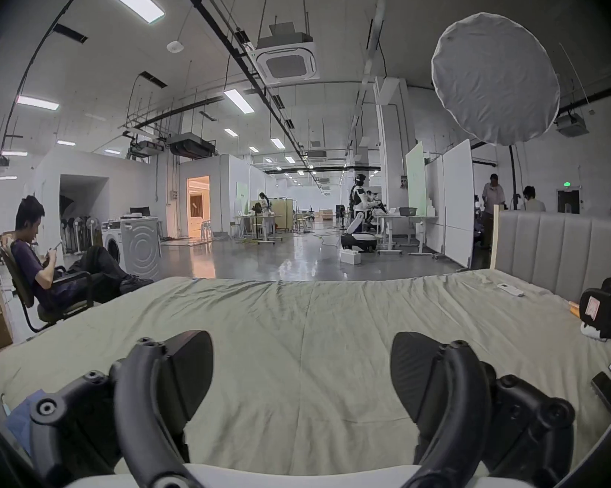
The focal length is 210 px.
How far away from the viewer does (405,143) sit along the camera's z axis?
209.35 inches

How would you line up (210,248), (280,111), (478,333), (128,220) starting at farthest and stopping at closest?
1. (280,111)
2. (210,248)
3. (128,220)
4. (478,333)

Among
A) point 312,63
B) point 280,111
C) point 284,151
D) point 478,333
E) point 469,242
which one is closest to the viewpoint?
point 478,333

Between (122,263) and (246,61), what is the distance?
4191mm

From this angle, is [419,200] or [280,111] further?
[280,111]

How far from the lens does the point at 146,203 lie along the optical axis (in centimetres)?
607.6

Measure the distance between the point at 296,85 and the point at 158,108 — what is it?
4.570 metres

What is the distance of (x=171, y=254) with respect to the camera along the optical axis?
4.515m

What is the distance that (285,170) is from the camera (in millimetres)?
7391

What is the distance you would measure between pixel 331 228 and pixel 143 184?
694.2cm

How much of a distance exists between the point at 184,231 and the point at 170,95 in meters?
4.780

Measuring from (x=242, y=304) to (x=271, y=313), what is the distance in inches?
5.73

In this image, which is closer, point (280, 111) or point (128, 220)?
point (128, 220)

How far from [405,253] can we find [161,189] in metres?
7.740

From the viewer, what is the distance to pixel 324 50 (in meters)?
3.722

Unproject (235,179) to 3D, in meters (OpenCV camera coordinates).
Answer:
(-2.494, -2.320, 7.087)

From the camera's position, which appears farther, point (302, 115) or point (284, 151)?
point (284, 151)

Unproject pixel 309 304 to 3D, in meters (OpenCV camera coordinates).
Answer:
(0.015, 0.228, 0.782)

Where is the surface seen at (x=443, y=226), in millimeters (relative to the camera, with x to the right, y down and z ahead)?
(2364, -275, 3123)

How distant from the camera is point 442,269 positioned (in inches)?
102.46

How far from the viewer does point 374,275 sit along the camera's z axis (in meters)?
2.646

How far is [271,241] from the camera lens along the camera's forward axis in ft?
18.679

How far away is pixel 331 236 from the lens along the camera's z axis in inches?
247.29
